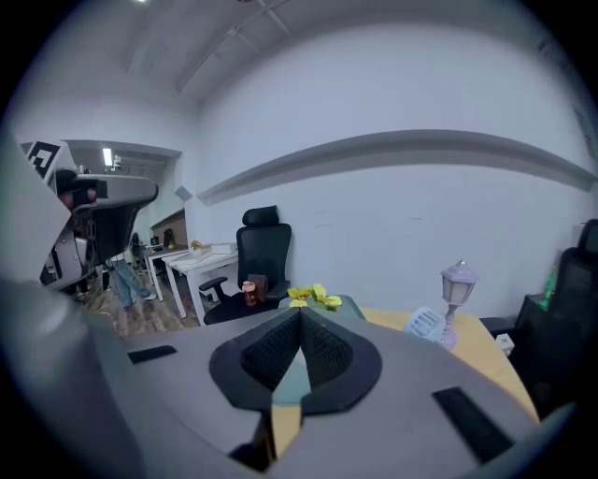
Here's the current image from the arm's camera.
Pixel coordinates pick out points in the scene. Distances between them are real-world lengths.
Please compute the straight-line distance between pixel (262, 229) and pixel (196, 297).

79.7 cm.

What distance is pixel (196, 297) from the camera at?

93.9 cm.

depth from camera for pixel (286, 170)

114.0 cm.

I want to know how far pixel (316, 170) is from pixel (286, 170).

27.7 cm.

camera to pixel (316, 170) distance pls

101.9 cm.

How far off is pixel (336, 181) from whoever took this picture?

96.0 cm.

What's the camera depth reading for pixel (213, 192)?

160.5 cm.

